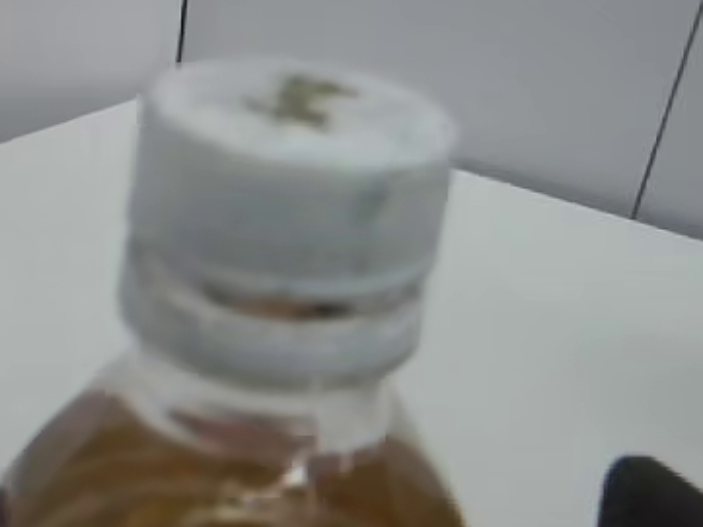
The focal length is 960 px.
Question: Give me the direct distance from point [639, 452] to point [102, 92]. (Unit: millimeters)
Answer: Roughly 482mm

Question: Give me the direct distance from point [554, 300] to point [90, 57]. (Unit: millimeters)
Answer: Roughly 385mm

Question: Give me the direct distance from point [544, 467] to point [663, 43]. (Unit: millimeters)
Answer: Roughly 338mm

